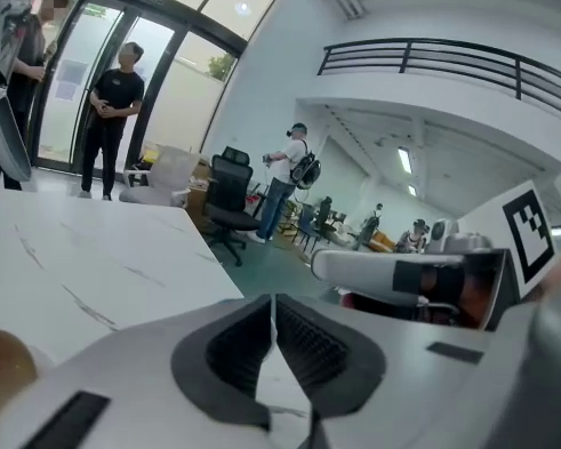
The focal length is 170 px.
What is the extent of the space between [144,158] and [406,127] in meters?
4.089

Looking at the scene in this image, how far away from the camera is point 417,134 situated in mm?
2096

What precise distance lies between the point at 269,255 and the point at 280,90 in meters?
2.706

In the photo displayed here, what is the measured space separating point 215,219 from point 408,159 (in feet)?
11.634

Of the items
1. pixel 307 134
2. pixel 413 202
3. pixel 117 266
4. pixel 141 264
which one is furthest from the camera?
pixel 413 202

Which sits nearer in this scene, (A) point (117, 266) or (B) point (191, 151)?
(A) point (117, 266)

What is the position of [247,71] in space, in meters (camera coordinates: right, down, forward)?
(-0.487, -2.320, 2.020)

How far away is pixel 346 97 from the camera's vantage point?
2.049 metres

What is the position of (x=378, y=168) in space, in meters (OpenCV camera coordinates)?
(3.081, -1.702, 4.821)

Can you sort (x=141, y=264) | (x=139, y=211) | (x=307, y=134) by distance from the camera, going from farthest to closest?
(x=307, y=134) → (x=139, y=211) → (x=141, y=264)

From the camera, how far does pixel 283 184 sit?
2.160 m

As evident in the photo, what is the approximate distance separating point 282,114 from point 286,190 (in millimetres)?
1577

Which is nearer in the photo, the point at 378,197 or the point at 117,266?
the point at 117,266

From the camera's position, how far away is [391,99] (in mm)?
1628

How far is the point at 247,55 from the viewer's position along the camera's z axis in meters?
1.863

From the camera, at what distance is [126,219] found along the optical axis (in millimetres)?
384

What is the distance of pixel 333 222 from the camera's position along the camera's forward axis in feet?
16.110

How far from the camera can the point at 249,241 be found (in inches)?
96.57

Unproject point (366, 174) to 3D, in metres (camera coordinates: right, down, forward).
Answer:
(2.653, -1.516, 4.887)

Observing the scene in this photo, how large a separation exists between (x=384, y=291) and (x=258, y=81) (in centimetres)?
312.6

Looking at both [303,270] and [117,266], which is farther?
[303,270]

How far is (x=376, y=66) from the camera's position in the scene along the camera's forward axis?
6.004 ft

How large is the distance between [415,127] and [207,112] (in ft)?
10.515
